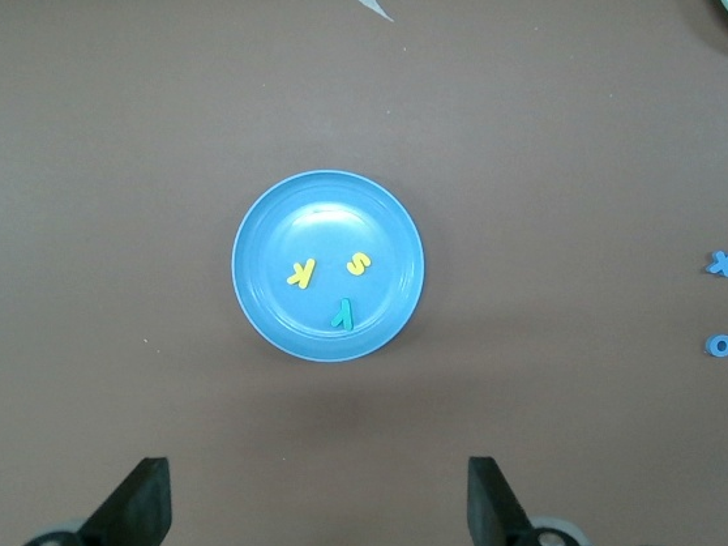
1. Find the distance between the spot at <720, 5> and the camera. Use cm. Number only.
52.2
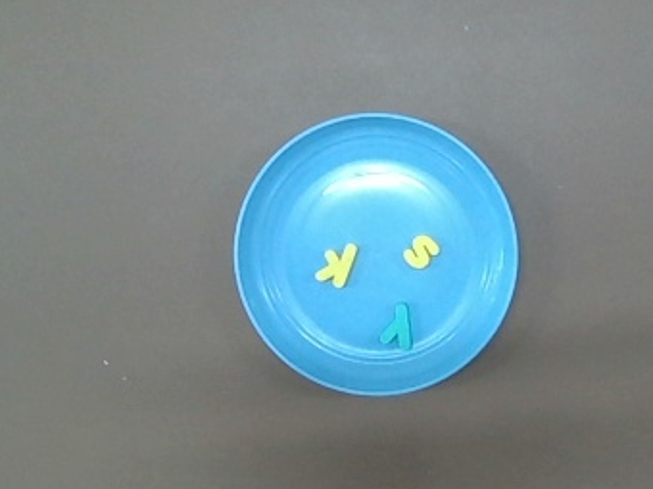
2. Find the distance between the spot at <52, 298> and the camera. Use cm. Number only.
57.3
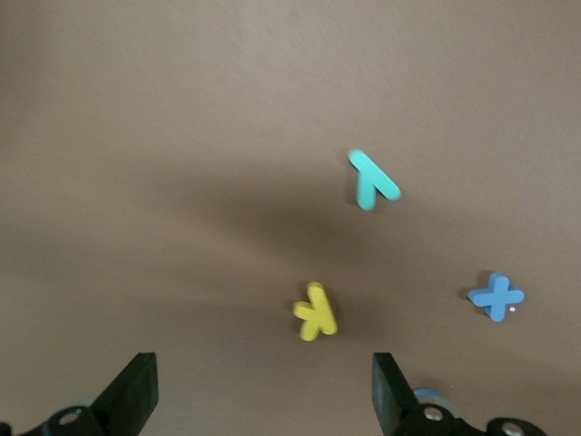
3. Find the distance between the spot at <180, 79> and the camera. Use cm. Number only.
19.4
